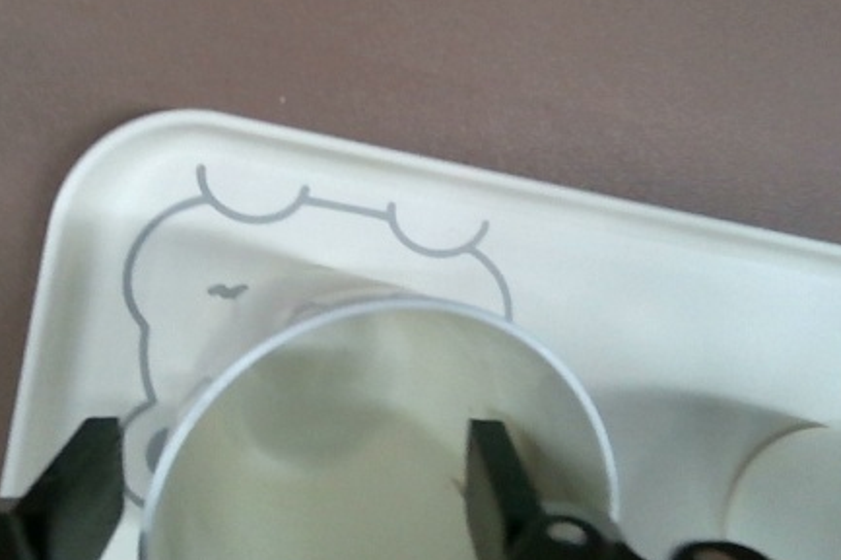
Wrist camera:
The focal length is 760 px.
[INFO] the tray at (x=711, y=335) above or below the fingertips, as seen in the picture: above
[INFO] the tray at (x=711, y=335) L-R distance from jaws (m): 0.119 right
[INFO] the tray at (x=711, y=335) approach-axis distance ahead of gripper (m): 0.056
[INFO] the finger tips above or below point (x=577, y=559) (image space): above
